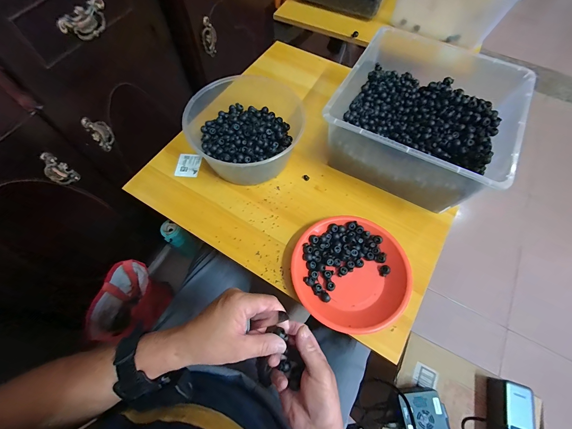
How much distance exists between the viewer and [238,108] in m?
0.584

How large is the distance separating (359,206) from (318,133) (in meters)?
0.191

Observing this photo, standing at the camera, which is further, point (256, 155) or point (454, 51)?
point (454, 51)

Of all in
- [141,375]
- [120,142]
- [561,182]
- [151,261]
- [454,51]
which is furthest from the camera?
[561,182]

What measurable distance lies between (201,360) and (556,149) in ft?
5.525

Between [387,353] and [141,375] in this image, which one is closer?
[141,375]

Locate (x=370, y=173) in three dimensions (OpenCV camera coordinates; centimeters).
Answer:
(16.1, -7.7, 51.2)

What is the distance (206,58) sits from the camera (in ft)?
2.209

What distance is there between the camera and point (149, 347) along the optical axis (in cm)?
29.5

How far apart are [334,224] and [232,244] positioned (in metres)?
0.192

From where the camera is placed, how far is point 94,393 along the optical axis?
0.926ft

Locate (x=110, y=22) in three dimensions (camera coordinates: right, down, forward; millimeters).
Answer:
(-318, -347, 477)

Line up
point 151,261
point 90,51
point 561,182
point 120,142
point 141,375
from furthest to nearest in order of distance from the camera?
point 561,182 > point 151,261 > point 120,142 > point 90,51 > point 141,375

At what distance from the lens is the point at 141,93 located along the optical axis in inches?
24.37

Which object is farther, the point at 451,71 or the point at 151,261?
the point at 151,261

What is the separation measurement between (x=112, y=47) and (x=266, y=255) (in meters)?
0.495

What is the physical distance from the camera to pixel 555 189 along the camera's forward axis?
4.191 ft

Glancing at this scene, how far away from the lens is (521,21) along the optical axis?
197.8 cm

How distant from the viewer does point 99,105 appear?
1.837ft

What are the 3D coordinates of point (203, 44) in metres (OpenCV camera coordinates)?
(-0.200, -0.411, 0.645)

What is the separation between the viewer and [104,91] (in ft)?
1.797

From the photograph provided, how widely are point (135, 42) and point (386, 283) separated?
0.677m

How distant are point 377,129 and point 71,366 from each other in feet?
2.092
